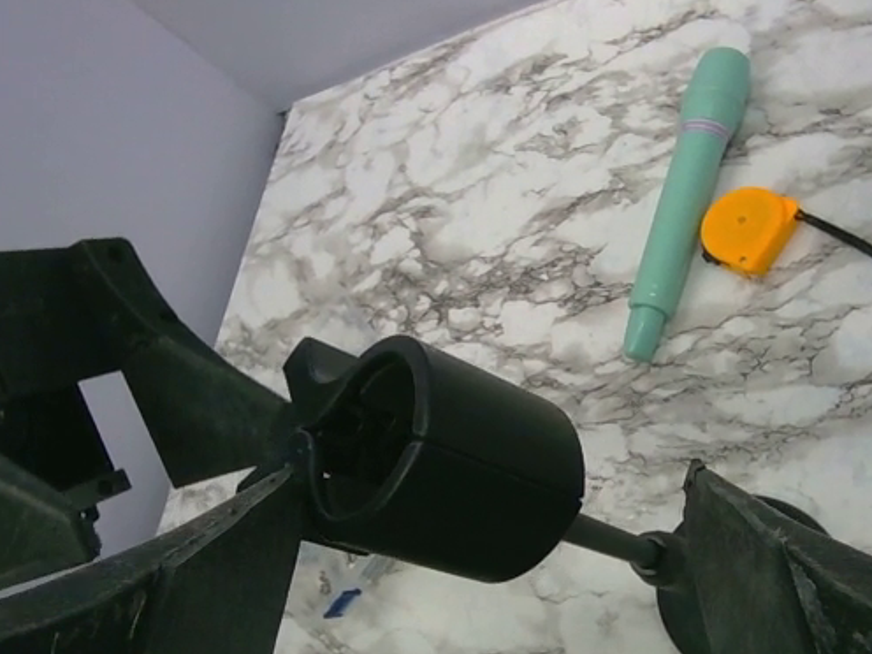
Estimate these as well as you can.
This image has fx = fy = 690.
Relative to the jaws, the side-to-side position of the mint-green microphone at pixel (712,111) is 14 cm right.
Moving straight along its axis, the tool tip reaches the level of the mint-green microphone after 38 cm.
